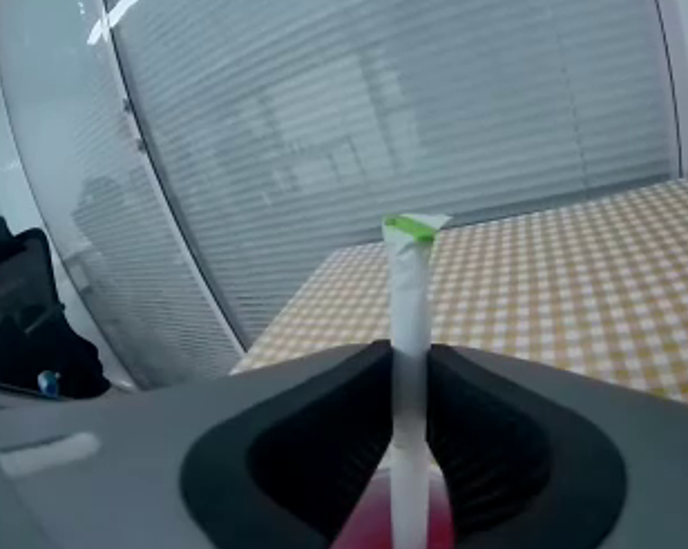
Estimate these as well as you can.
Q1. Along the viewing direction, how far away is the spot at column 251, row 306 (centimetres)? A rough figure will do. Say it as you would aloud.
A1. ninety centimetres

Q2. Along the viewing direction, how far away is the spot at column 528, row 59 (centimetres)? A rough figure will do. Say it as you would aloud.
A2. thirty-five centimetres

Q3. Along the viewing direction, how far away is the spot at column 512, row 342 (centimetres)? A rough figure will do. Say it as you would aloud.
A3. twenty-seven centimetres

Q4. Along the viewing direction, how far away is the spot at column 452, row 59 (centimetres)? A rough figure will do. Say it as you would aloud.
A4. forty centimetres

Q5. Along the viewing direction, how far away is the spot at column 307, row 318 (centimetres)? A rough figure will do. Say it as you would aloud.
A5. forty-four centimetres

